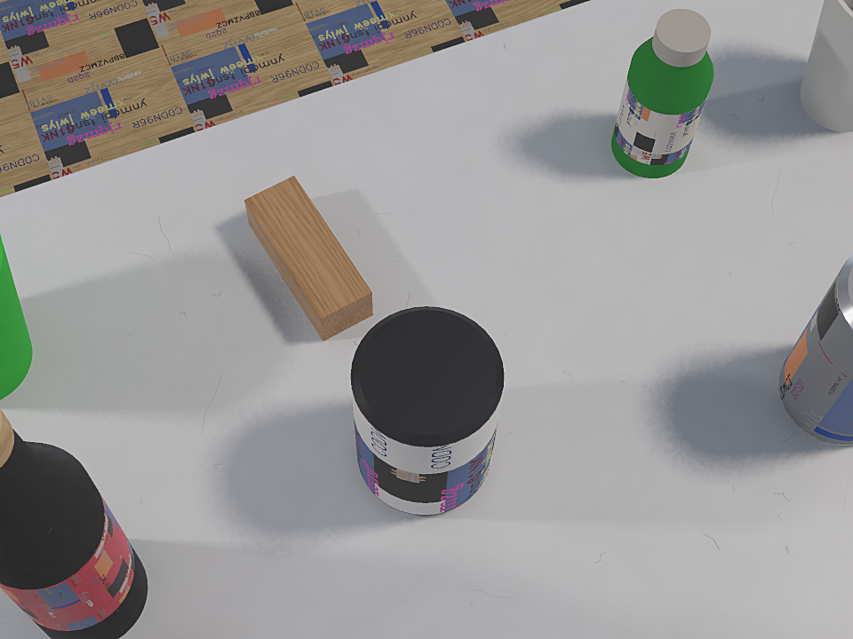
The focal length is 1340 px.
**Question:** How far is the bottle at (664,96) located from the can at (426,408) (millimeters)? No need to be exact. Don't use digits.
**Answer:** Two hundred forty-four millimetres.

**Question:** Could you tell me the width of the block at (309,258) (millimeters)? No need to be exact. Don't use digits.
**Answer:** Thirty-eight millimetres.

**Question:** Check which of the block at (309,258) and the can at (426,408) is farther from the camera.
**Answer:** The block.

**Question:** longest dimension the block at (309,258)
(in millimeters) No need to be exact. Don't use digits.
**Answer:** Ninety-five millimetres.

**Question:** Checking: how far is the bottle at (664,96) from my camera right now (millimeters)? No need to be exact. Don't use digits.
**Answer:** Seven hundred fifty-three millimetres.

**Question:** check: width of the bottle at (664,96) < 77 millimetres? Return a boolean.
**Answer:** True

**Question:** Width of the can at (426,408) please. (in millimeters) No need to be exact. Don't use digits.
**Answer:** Seventy-one millimetres.

